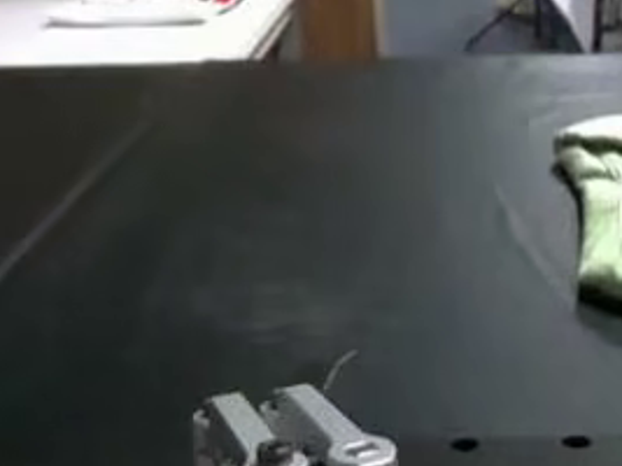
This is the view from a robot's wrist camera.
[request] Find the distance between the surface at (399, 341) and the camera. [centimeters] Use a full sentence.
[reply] The surface at (399, 341) has a depth from the camera of 37.9 cm.
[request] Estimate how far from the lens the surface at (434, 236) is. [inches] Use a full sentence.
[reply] Measured from the camera, the surface at (434, 236) is 18.2 in away.
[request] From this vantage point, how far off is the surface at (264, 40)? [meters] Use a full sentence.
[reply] Relative to the camera, the surface at (264, 40) sits at a depth of 1.015 m.
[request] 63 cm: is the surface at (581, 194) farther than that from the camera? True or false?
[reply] false
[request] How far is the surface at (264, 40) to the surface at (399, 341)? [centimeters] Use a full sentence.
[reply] The distance from the surface at (264, 40) to the surface at (399, 341) is 71.1 cm.
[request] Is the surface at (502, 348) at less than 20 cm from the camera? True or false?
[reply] false
